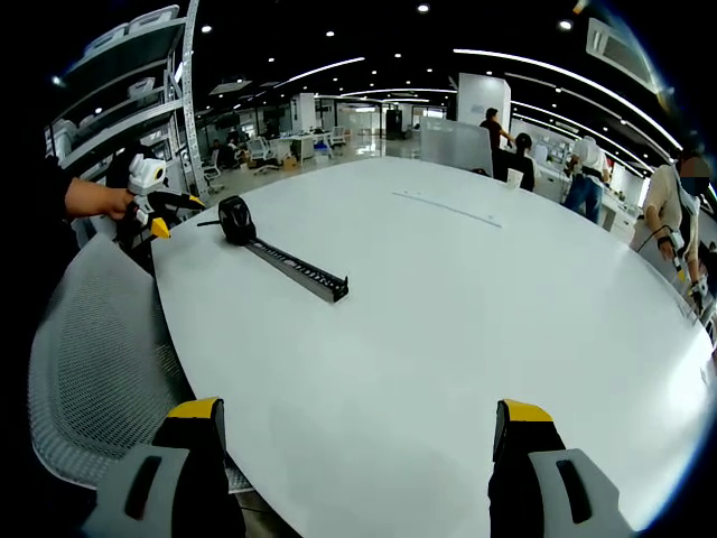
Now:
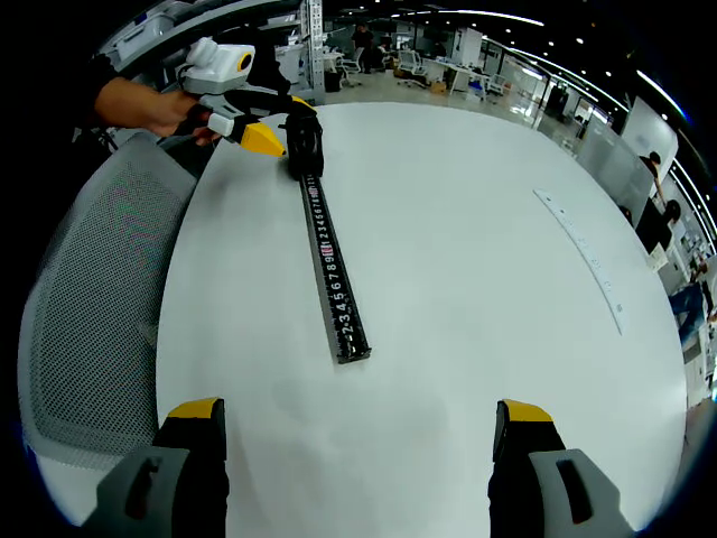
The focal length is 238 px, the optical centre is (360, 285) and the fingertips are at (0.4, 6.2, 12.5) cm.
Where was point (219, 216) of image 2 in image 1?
[190, 280]
